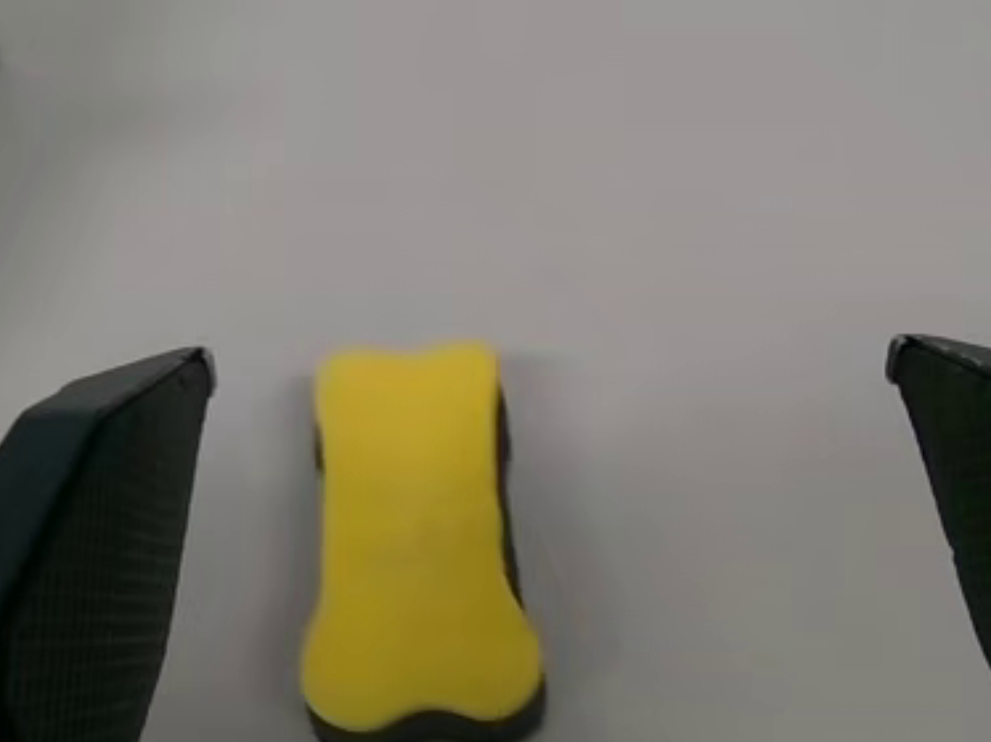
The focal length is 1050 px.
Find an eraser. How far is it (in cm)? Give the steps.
Position in the image: (414, 541)
Endpoints: (318, 560), (513, 541)
Size in pixels = √((513 - 318)² + (560 - 541)²) = 196 px
Physical size ≈ 3.2 cm
Distance = focal length × physical size / size in pixels = 1050 × 3.2 / 196 = 17.1 cm
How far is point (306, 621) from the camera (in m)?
0.179
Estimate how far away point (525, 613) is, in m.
0.178
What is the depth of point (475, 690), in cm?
15.5
